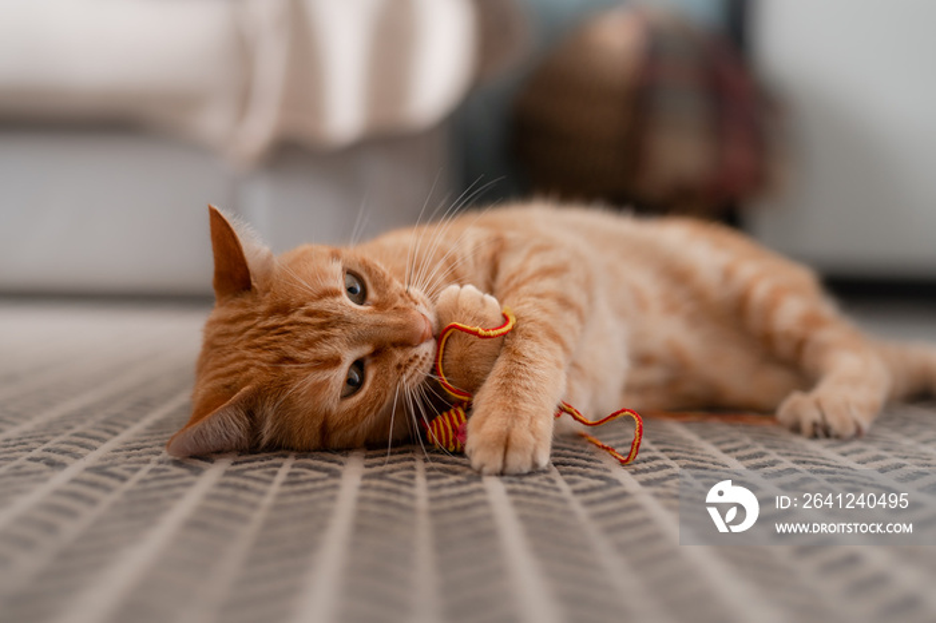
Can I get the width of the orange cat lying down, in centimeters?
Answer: about 12.7 cm
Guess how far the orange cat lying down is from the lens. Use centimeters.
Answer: about 44.4 cm
